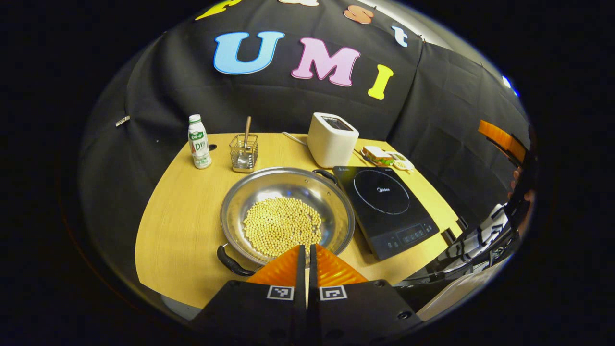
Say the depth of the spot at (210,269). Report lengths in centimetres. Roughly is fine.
Close to 20 centimetres.
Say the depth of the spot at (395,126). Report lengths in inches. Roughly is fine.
The spot at (395,126) sits about 43 inches away.
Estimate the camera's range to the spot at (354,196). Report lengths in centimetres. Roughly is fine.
Roughly 39 centimetres.
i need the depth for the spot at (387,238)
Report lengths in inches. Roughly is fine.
11 inches or so.
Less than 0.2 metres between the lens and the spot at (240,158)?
no
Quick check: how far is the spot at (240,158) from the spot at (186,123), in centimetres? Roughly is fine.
Roughly 52 centimetres.
